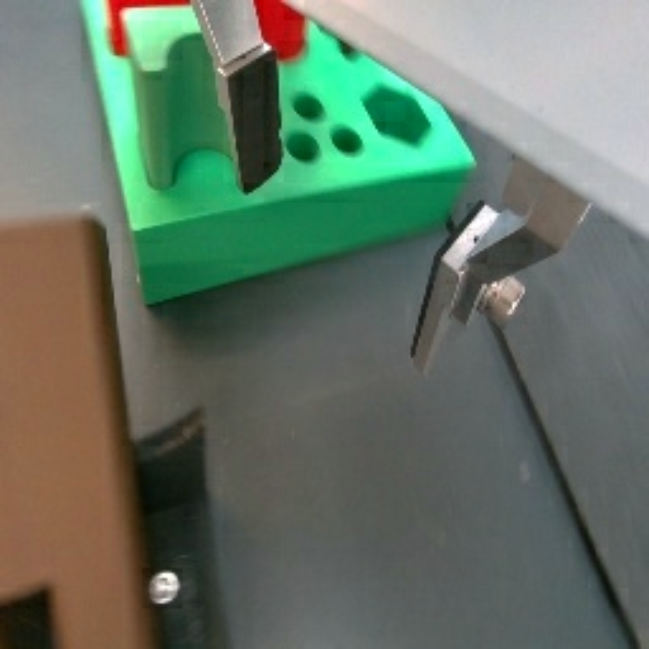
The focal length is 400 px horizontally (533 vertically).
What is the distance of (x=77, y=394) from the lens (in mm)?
110

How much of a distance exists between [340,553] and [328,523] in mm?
13

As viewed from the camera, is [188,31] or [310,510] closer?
[188,31]

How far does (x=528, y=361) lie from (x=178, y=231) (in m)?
0.228

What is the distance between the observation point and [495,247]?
10.0 centimetres

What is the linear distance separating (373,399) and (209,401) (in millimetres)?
96

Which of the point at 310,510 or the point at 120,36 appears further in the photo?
the point at 120,36

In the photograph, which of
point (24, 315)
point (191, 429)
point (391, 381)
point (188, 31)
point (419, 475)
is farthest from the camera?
point (391, 381)

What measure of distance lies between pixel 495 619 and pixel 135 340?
0.223 metres

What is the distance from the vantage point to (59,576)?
0.362 ft

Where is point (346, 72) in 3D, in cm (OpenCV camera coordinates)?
(2.1, -13.9, 28.9)

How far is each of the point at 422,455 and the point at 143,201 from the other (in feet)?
0.607

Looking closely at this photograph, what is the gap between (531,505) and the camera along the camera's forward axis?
0.770ft

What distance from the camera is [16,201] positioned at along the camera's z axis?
0.785 ft

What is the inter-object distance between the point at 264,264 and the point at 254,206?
0.139 ft

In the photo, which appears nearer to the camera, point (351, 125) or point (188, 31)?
point (188, 31)

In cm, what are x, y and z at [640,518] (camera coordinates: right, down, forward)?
(17.8, 8.0, 21.7)

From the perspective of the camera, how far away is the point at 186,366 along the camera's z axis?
0.221 m

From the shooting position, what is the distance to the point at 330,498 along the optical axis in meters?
0.210

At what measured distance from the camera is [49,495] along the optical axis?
0.357 ft

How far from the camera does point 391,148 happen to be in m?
0.263

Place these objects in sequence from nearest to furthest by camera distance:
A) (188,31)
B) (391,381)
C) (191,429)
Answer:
(191,429) → (188,31) → (391,381)

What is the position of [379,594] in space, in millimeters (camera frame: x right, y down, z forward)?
(31, 101, 195)
